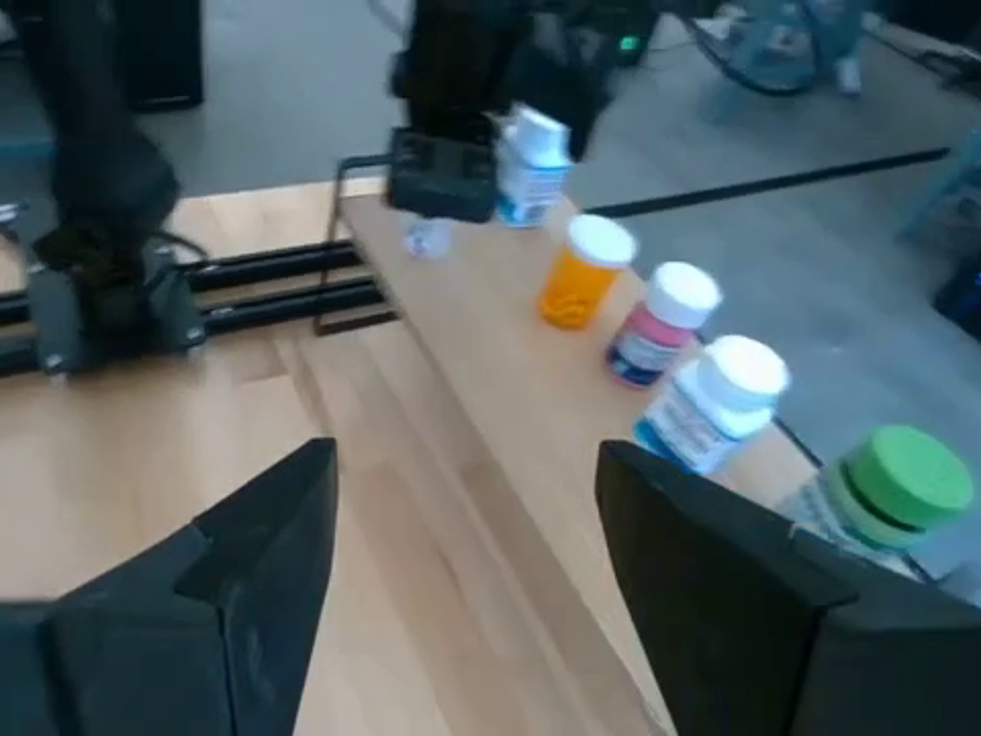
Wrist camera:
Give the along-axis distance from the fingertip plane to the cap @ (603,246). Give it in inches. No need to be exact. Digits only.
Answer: 12
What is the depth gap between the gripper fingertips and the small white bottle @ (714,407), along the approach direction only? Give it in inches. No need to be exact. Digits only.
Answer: 8
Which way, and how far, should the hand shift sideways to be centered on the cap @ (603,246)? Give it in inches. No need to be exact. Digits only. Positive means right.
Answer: +4
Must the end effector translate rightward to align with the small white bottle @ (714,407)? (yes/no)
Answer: yes
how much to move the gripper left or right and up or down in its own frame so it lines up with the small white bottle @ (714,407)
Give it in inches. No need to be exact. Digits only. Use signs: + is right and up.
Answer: [+6, -3]
